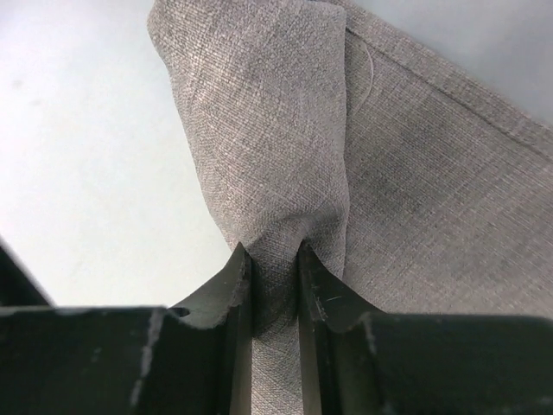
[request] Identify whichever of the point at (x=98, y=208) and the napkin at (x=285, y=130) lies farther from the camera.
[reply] The point at (x=98, y=208)
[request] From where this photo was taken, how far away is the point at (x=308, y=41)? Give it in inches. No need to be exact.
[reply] About 5 inches
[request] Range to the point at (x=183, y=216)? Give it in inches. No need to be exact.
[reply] About 7 inches
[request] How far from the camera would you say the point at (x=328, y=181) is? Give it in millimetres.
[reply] About 122 millimetres
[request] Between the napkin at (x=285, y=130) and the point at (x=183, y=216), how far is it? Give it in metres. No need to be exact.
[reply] About 0.09 metres
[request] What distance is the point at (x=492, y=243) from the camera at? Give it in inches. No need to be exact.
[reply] About 5 inches
